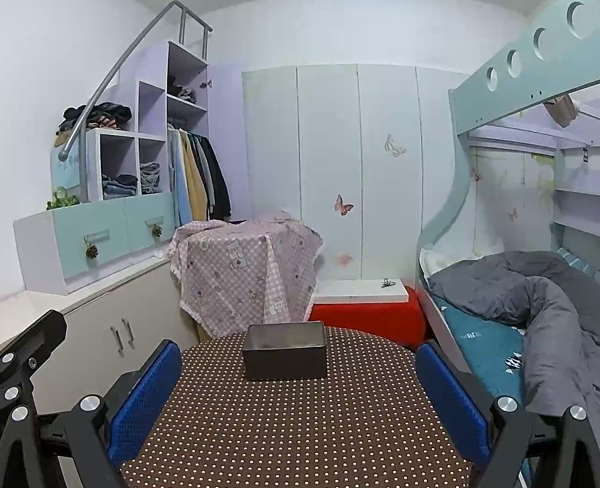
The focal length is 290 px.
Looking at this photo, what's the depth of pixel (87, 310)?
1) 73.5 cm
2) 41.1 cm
1
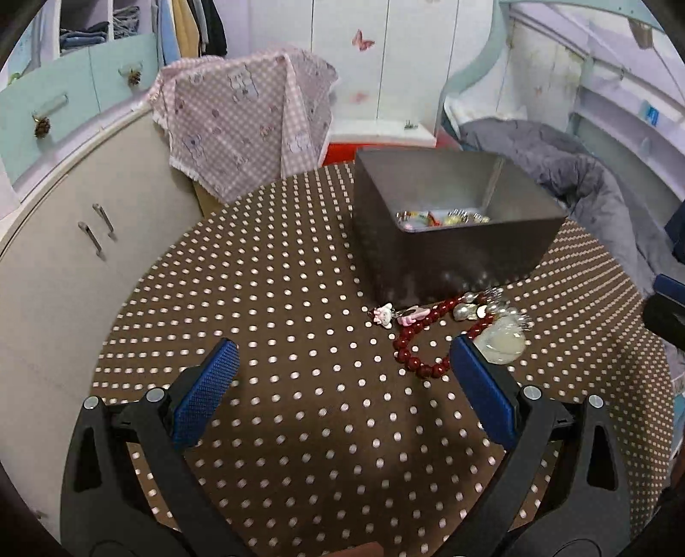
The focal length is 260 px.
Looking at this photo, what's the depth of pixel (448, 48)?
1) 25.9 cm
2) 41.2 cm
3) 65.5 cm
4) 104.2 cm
4
